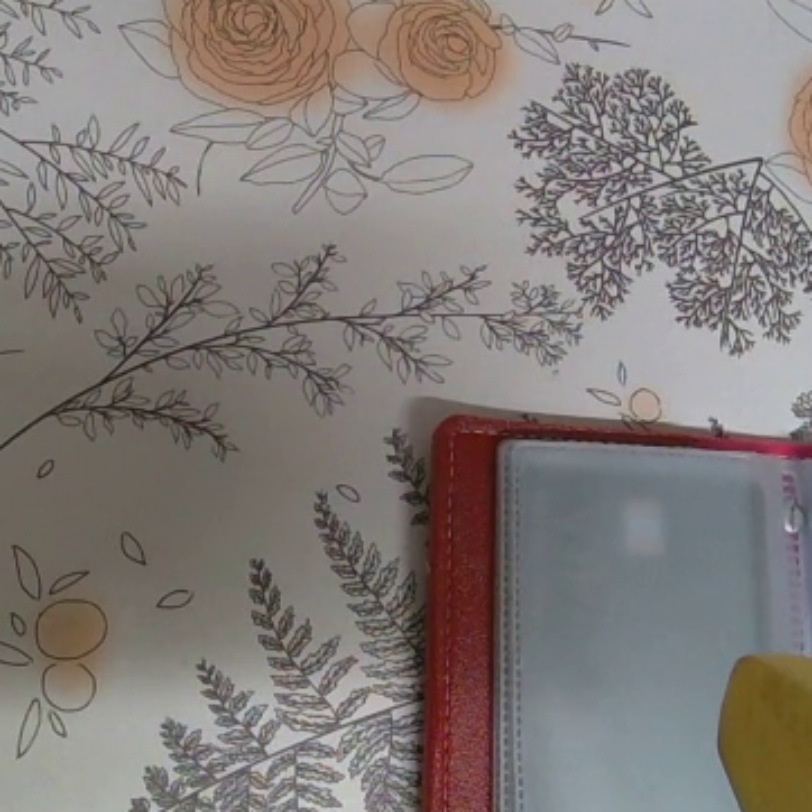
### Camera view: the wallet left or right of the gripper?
That's right.

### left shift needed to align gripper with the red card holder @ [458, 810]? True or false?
False.

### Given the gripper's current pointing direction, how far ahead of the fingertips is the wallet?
Around 6.6 cm forward.

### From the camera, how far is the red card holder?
16.1 cm from the camera.

